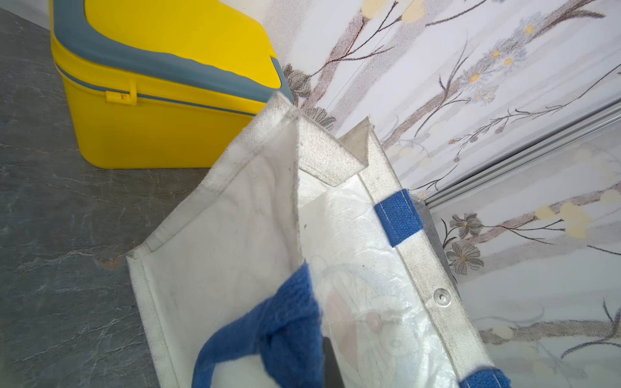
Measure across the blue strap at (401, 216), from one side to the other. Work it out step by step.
Physical span ≈ 3.4 cm
Edge pixels: (382, 225), (415, 210)
Span in the image = √((415 - 382)² + (225 - 210)²) = 36 px
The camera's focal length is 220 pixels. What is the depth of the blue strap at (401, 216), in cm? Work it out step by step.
Distance from the camera = focal length × physical span / span in the image = 220 × 3.4 / 36 = 20.8 cm
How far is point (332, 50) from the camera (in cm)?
40.4
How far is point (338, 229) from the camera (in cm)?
21.7
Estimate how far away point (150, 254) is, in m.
0.204
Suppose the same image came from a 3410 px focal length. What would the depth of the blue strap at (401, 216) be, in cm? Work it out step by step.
Distance from the camera = focal length × physical span / span in the image = 3410 × 3.4 / 36 = 322.1 cm
